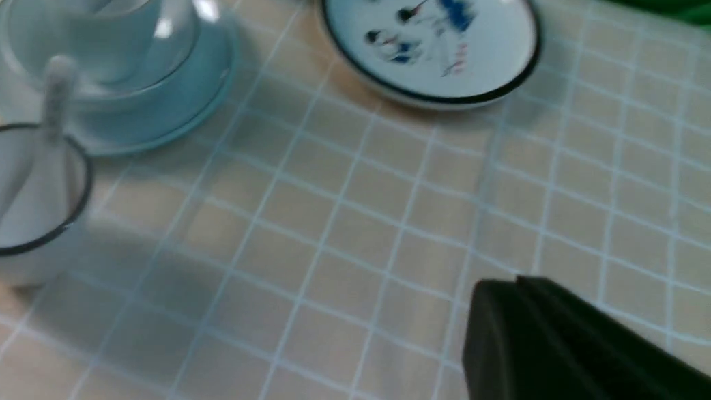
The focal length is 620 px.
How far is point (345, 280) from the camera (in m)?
0.398
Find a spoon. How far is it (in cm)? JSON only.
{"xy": [36, 213], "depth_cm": 35.6}
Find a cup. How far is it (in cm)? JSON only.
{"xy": [106, 37], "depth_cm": 38.4}
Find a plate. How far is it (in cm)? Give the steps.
Pixel: (430, 15)
Endpoints: (322, 20), (538, 20)
Apparent size = 538 - 322 = 216 px
Actual size ≈ 18.6 cm
Distance from the camera = focal length × actual size / apparent size = 620 × 18.6 / 216 = 53.4 cm
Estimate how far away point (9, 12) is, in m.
0.456
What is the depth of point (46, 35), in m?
0.445
